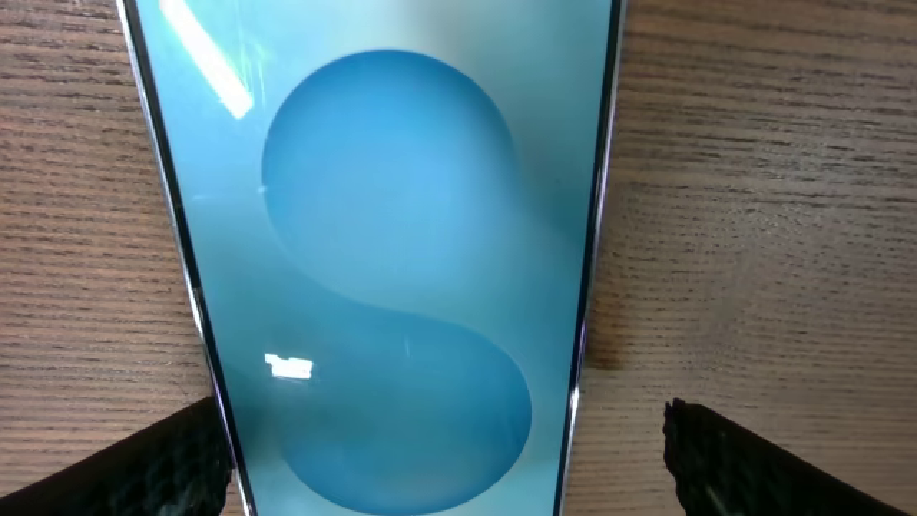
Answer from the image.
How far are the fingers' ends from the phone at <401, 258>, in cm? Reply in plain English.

About 3.6cm.

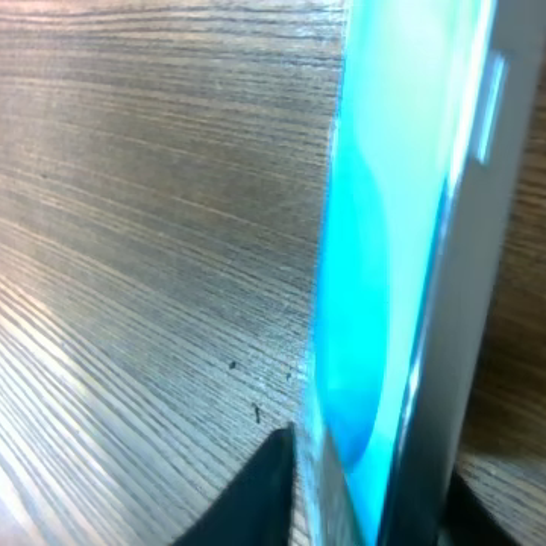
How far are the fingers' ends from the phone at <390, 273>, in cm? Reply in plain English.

About 3.8cm.

